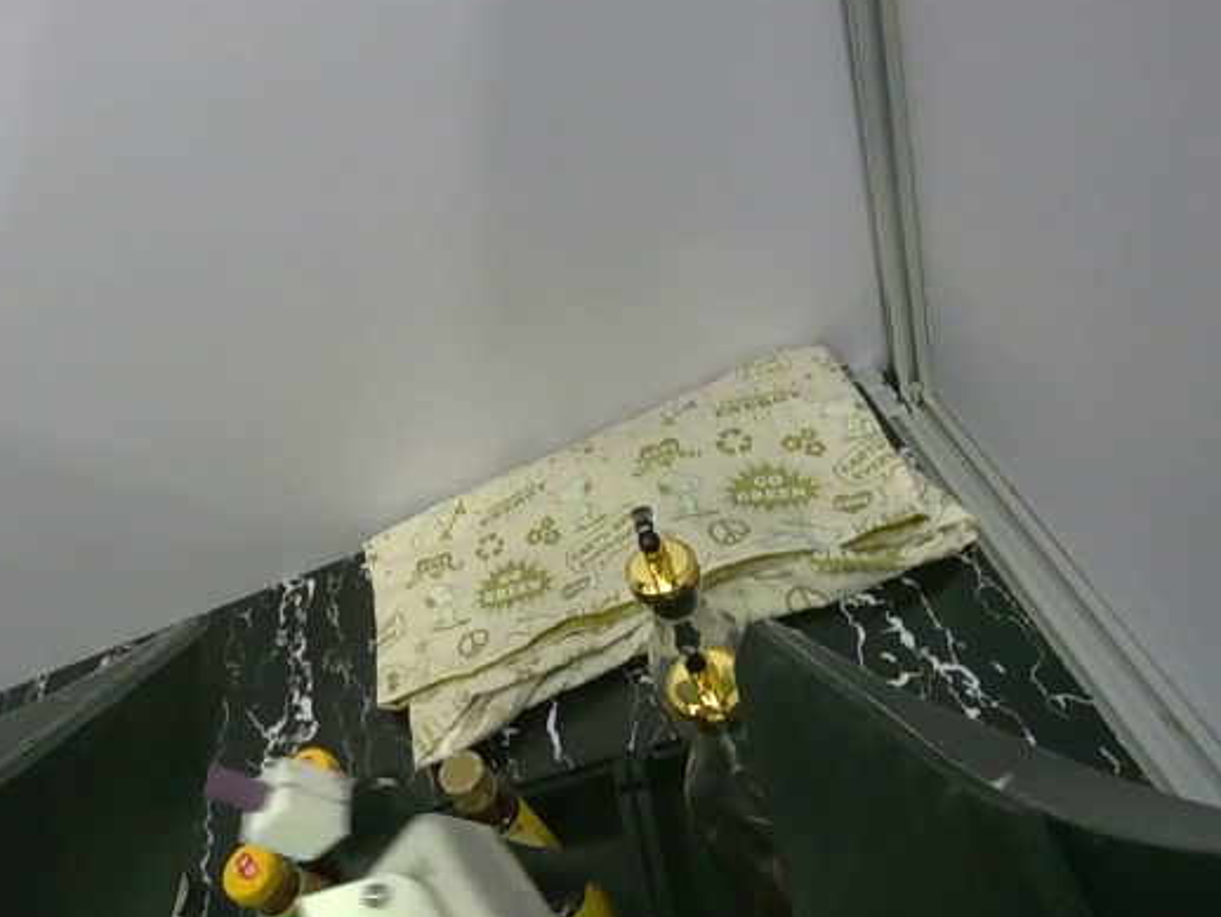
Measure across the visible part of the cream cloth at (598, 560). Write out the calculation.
Real span ≈ 46.6 cm
Endpoints: (377, 651), (888, 443)
Apparent span = sqrt((888 - 377)^2 + (651 - 443)^2) = 552 px
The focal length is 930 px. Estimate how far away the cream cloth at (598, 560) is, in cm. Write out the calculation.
Depth = focal length * real span / apparent span = 930 * 46.6 / 552 = 78.5 cm
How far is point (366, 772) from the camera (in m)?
0.771
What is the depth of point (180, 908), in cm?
74.9
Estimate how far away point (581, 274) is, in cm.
77.8
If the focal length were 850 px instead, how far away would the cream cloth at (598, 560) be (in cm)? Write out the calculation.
Depth = focal length * real span / apparent span = 850 * 46.6 / 552 = 71.8 cm
